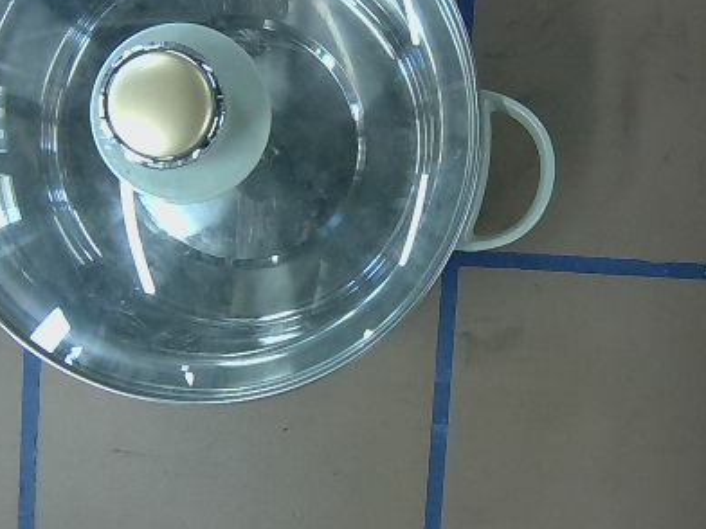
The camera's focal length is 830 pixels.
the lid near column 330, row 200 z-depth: 0.453 m
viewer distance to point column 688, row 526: 0.492 m
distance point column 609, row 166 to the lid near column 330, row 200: 0.167 m
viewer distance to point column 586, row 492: 0.495 m
